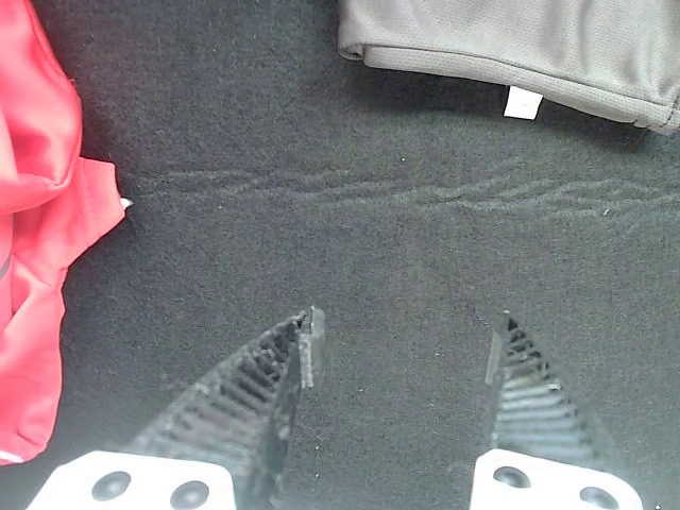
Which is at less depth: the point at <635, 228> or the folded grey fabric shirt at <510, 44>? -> The folded grey fabric shirt at <510, 44>.
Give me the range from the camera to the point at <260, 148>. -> 0.219 meters.
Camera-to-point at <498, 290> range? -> 0.233 meters.
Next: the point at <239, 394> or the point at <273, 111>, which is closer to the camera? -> The point at <239, 394>.
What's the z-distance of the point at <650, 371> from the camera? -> 0.241 meters.
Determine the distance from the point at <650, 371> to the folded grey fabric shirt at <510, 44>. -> 0.175 meters.
